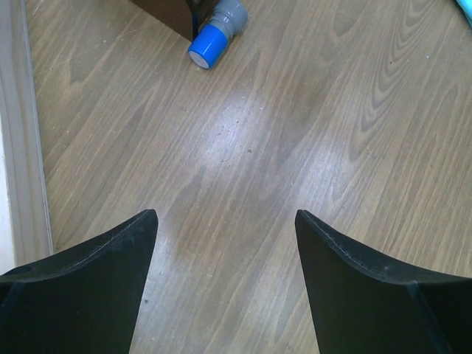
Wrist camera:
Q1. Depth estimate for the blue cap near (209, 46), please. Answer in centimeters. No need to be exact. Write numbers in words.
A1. twenty-seven centimetres

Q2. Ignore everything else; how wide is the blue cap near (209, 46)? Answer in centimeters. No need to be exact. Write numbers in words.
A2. three centimetres

